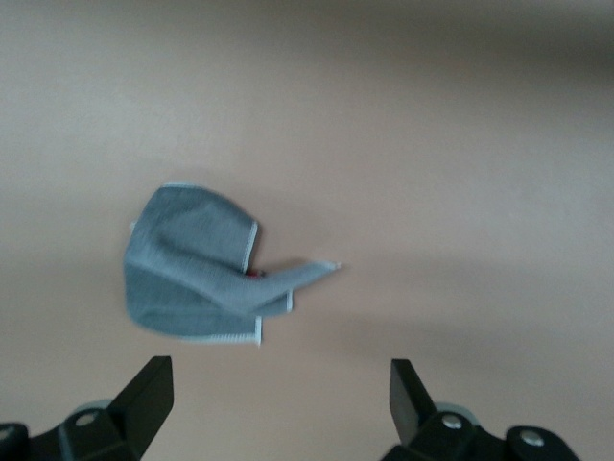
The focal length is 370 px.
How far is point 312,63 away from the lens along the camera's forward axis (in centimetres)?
37.3

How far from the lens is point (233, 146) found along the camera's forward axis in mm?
384

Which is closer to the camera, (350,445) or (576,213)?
(576,213)

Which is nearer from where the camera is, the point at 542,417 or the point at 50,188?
the point at 50,188

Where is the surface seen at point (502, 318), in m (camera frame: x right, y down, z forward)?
(0.211, 0.094, 0.404)

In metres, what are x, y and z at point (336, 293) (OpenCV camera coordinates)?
(0.029, 0.066, 0.402)

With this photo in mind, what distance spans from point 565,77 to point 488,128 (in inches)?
3.59

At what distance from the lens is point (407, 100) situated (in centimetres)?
37.7

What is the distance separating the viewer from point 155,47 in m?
0.37

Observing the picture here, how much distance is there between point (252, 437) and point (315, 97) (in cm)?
38.1

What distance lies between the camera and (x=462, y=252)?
395mm

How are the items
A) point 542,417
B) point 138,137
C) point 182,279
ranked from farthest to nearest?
point 542,417, point 138,137, point 182,279

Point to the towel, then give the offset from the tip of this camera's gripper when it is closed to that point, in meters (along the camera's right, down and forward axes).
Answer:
(198, 279), offset (-0.096, -0.015, 0.191)

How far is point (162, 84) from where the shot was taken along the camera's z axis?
1.235 ft

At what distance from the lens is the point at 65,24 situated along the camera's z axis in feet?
1.21

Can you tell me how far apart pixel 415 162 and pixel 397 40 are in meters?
0.12

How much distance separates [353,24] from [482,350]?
1.216 ft

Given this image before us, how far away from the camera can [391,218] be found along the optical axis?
1.285ft
